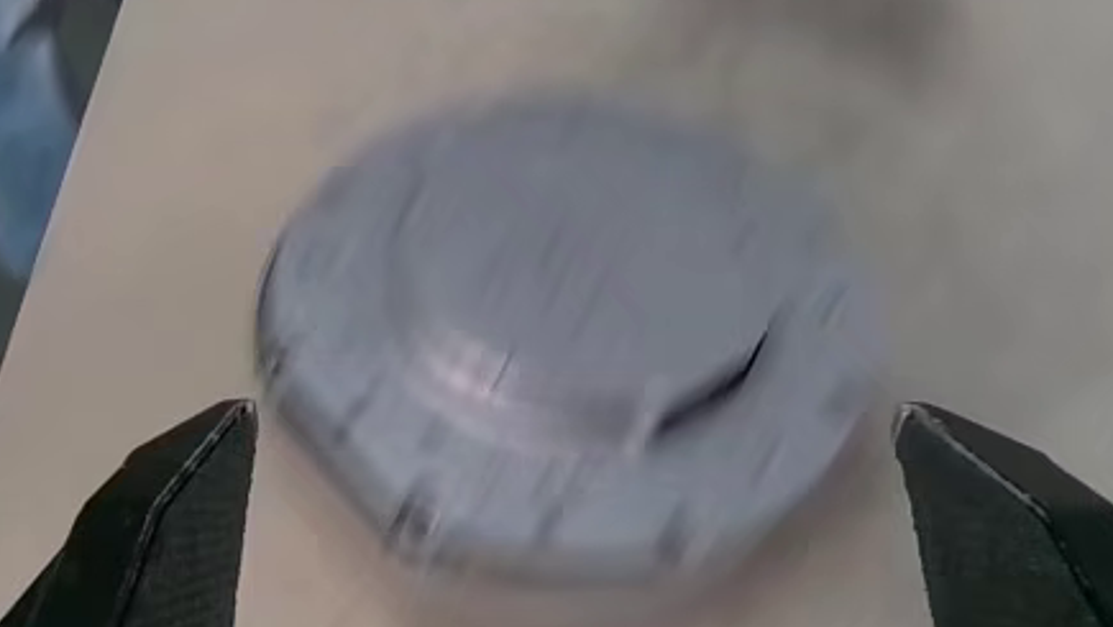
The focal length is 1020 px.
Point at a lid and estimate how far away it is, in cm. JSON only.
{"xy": [561, 328], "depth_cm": 13.8}
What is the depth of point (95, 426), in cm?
16.3
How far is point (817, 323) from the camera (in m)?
0.143
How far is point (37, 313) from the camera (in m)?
0.184
